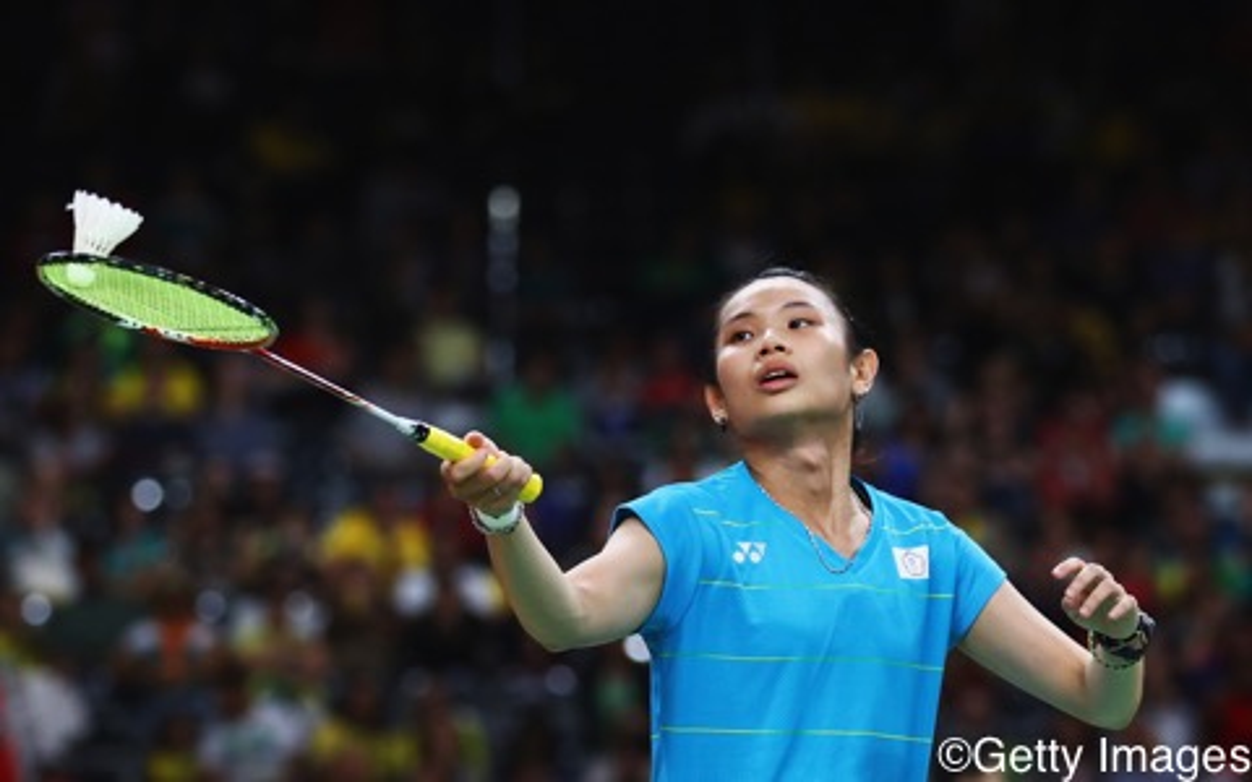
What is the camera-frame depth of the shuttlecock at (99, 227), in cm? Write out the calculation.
Edge pixels: (73, 219), (143, 219)
True span across the view ~ 13.9 cm
Apparent span = 143 - 73 = 70 px
Focal length ~ 4770 px
Depth = focal length * true span / apparent span = 4770 * 13.9 / 70 = 947.2 cm
